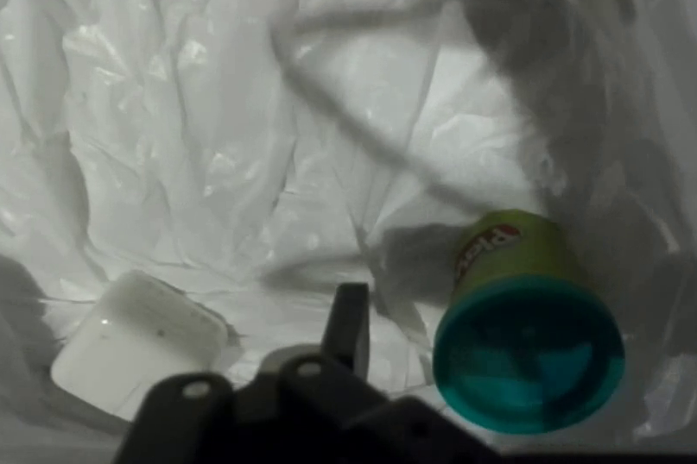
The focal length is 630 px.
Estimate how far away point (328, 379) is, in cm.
11.3
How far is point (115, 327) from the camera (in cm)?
21.2
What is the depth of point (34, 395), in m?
0.234
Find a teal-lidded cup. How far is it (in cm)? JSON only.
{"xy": [528, 328], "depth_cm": 17.4}
